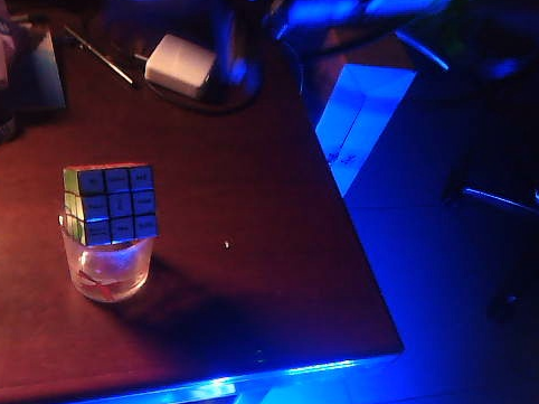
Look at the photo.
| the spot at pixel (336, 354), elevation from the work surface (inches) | 0.0 |
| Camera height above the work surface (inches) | 17.8 |
